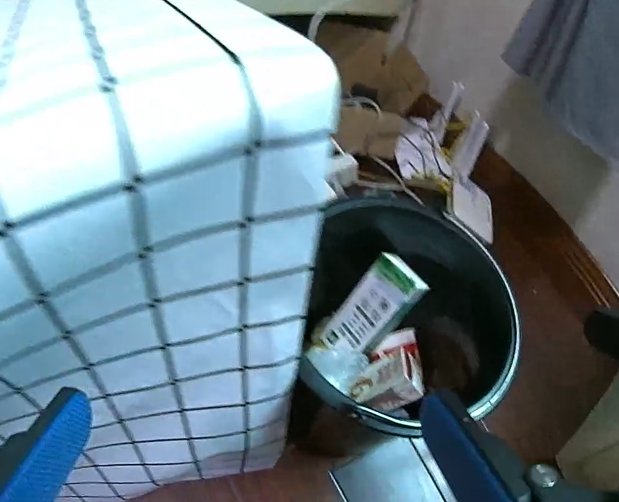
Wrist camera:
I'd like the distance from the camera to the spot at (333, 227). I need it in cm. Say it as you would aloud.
forty centimetres
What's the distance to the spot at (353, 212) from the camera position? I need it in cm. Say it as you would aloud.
forty centimetres
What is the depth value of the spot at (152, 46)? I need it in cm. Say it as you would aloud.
fourteen centimetres
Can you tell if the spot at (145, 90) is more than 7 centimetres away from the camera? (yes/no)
yes
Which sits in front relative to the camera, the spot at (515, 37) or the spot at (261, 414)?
the spot at (261, 414)
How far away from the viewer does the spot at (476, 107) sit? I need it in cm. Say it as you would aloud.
eighty-seven centimetres
